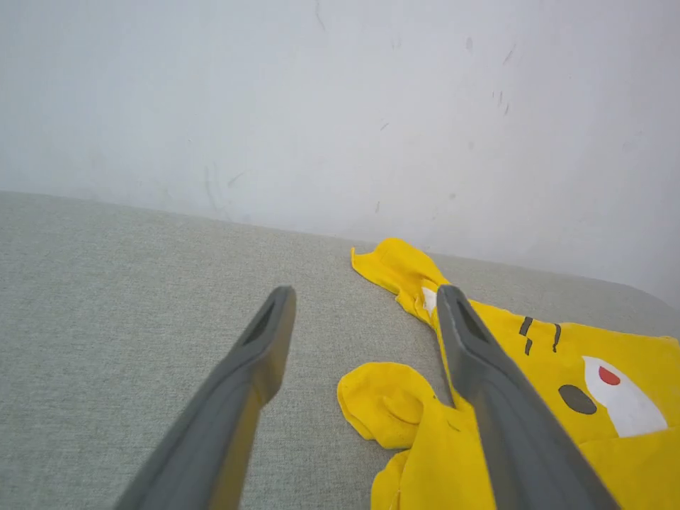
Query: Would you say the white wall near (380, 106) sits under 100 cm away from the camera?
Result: Yes.
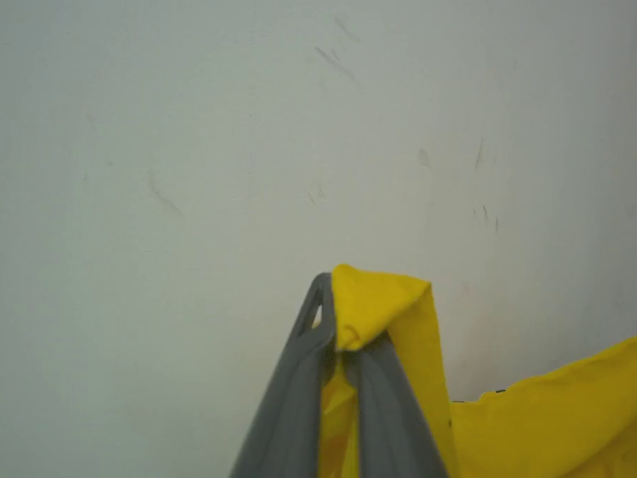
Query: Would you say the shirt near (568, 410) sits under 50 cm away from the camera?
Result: Yes.
